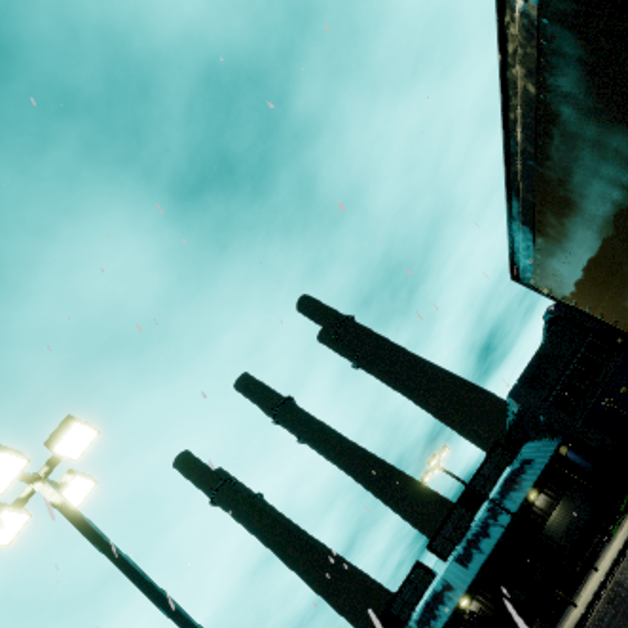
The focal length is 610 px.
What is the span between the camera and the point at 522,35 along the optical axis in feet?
9.95

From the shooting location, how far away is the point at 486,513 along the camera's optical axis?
43839 millimetres

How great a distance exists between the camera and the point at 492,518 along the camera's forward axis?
41891 mm

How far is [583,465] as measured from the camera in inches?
1714

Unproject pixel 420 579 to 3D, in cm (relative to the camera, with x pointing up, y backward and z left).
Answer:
(-2167, -4689, -882)

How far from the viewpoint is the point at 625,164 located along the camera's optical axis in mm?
3277

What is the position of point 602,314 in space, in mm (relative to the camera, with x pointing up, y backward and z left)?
(-12, -4798, -2386)

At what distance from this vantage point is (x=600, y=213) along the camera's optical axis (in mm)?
3764

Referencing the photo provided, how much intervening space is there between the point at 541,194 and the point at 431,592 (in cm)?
4535

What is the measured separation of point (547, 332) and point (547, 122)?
1772 inches

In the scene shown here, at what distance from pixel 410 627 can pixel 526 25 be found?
46692mm

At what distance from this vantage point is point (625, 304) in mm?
4450

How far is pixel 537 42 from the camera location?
3014mm

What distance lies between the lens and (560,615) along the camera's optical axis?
36.0 meters

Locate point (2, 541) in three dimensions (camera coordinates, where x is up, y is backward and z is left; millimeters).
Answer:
(-3919, -10516, 5213)
